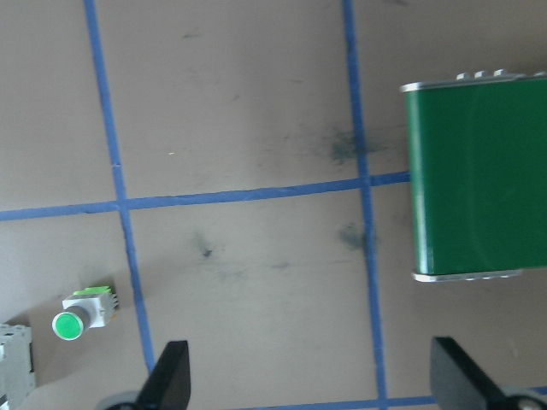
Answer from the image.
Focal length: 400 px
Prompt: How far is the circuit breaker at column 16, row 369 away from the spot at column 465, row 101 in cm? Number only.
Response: 49.1

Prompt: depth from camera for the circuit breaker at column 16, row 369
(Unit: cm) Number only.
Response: 40.0

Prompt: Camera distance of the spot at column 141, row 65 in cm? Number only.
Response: 37.8

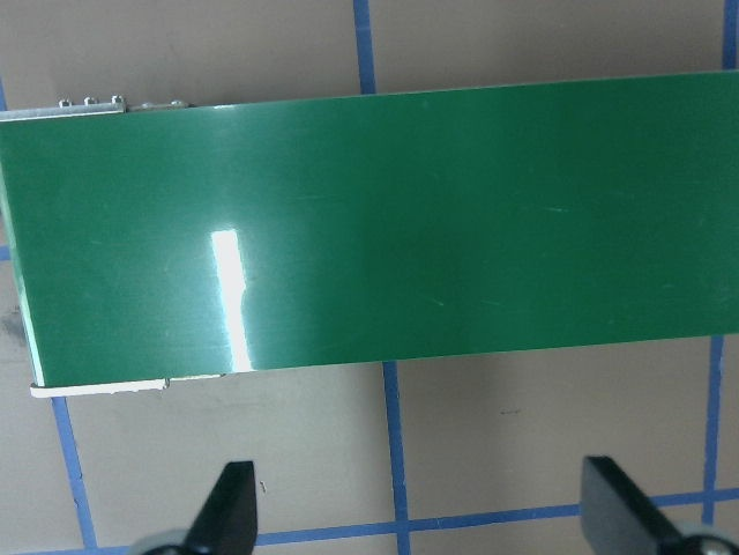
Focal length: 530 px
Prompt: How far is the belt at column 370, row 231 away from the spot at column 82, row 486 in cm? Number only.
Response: 30.0

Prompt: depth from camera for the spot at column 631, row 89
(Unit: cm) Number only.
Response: 29.6

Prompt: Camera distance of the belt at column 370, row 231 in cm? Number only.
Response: 30.5

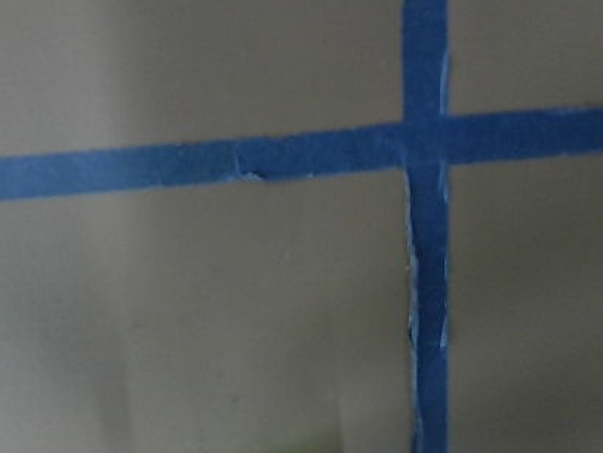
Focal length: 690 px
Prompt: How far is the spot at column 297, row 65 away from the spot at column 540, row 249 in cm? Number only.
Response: 7.1

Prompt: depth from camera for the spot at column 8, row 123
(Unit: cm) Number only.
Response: 15.1

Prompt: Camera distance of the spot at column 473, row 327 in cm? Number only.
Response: 16.9

